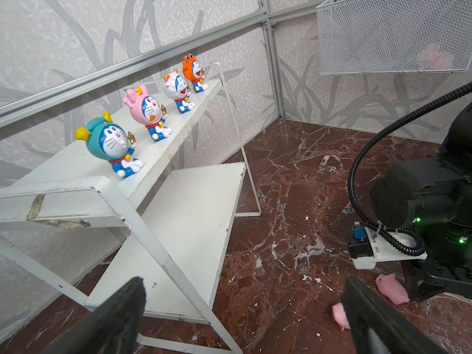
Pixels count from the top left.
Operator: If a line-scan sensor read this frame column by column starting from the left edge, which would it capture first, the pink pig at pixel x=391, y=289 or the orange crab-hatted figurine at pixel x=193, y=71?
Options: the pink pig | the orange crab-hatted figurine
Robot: the orange crab-hatted figurine
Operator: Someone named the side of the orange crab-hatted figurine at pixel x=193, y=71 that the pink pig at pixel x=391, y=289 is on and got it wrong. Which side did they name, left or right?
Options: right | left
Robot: left
